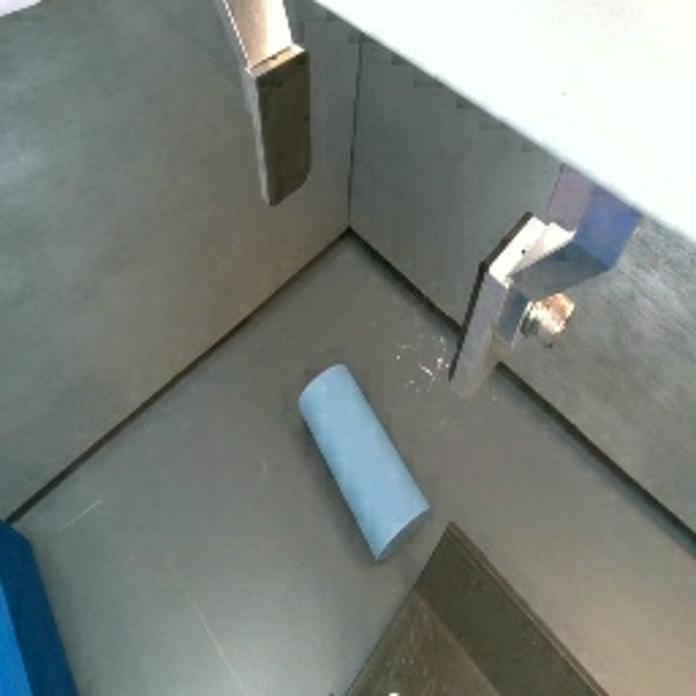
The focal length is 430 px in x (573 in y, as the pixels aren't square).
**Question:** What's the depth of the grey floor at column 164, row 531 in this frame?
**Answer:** about 28.2cm

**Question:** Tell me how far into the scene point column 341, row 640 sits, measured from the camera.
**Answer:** about 25.3cm

